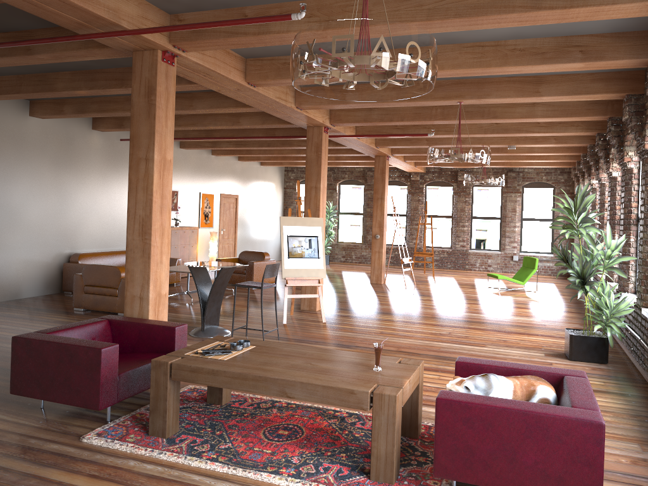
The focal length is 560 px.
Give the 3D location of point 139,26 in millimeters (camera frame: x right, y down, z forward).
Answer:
(-1564, -1618, 4752)

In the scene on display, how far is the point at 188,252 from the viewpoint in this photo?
44.4ft

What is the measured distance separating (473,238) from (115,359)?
14.8 m

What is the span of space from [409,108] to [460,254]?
31.7ft

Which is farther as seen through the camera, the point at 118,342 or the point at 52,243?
the point at 52,243

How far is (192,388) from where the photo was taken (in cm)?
499

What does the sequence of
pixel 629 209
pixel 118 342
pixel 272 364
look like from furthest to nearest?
pixel 629 209 → pixel 118 342 → pixel 272 364

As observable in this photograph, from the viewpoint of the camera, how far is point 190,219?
46.9 feet

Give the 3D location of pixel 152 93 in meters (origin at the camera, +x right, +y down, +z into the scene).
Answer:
(-1.59, -1.14, 5.20)

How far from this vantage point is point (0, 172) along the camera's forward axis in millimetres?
9130

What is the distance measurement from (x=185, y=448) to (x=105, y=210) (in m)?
8.62

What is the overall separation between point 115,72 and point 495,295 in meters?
8.90

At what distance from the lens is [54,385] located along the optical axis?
413 centimetres

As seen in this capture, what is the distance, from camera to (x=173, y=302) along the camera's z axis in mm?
9766

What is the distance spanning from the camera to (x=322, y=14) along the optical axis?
4.62 m

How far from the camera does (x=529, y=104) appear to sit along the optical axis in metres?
8.20

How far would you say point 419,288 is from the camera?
12975 mm

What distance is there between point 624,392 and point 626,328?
210 cm

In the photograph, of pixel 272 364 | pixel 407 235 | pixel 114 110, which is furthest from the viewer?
pixel 407 235

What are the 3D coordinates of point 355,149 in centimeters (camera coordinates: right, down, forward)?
(71, -149, 1237)

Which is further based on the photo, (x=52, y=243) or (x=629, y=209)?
(x=52, y=243)

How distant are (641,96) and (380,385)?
5.03 meters

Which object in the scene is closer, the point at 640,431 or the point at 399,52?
the point at 399,52
